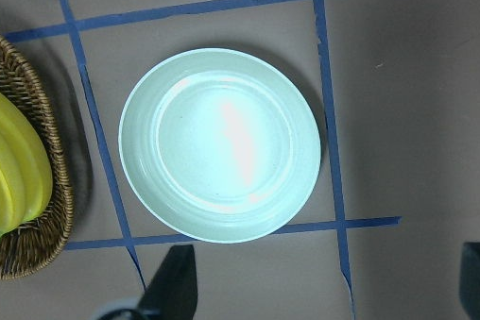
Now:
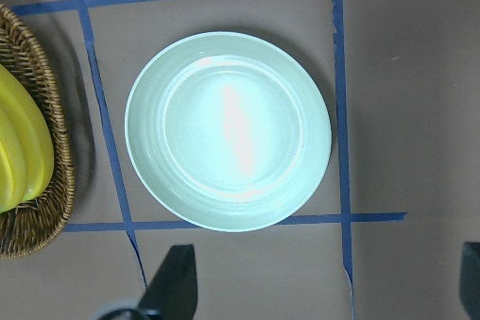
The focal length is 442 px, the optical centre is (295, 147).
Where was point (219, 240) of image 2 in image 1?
[218, 252]
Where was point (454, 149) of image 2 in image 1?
[444, 152]
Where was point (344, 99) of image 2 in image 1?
[332, 108]
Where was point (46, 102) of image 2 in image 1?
[42, 124]
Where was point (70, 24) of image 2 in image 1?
[62, 47]
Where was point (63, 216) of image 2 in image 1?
[64, 235]
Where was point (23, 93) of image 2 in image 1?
[19, 117]
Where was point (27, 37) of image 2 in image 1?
[21, 62]
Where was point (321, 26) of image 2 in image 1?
[305, 38]
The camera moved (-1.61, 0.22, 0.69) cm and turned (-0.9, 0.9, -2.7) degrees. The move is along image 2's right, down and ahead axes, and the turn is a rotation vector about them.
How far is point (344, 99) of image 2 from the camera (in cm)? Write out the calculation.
In image 1: (332, 108)
Lens distortion: small
Corrected for the turn = (332, 108) rotated by (0.9, -0.9, 2.7) degrees = (327, 103)
Disparity in x = 327 - 344 = -17 px
Pixels from centre = 327 - 295 = 32 px
Depth = (focal length · move right - pixels from centre · move ahead) / disparity = (442 · (-1.61) - 32 · 0.69) / (-17) = (-711.62 - 22.08) / (-17) = -733.7 / (-17) = 43.2 cm
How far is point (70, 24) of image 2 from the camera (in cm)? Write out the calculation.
In image 1: (62, 47)
Lens distortion: small
Corrected for the turn = (62, 47) rotated by (0.9, -0.9, 2.7) degrees = (57, 28)
Disparity in x = 57 - 70 = -13 px
Pixels from centre = 57 - 295 = -238 px
Depth = (focal length · move right - pixels from centre · move ahead) / disparity = (442 · (-1.61) - (-238) · 0.69) / (-13) = (-711.62 - (-164.22)) / (-13) = -547.4 / (-13) = 42.1 cm
